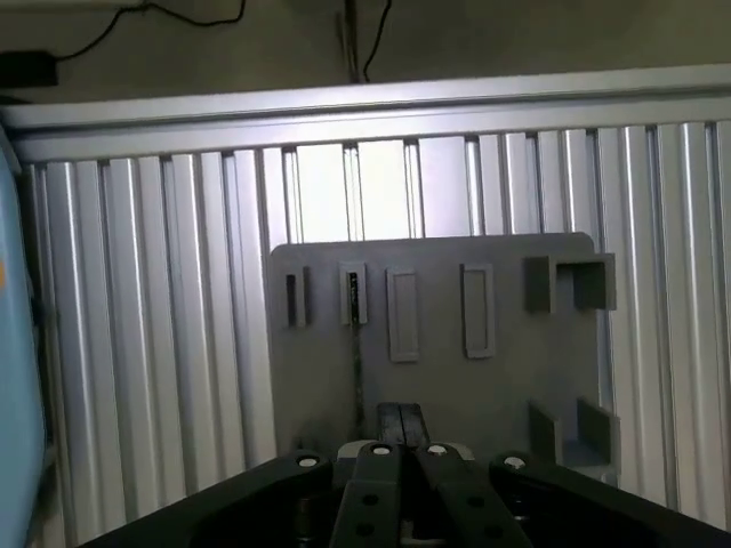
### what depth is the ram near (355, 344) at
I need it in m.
Approximately 0.283 m.

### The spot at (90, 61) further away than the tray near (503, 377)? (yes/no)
Yes.

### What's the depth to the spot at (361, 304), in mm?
Approximately 261 mm.

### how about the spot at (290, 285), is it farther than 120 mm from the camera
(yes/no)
Yes.

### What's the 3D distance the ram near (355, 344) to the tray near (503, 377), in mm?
Approximately 96 mm.

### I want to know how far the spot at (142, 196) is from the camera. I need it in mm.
Approximately 289 mm.

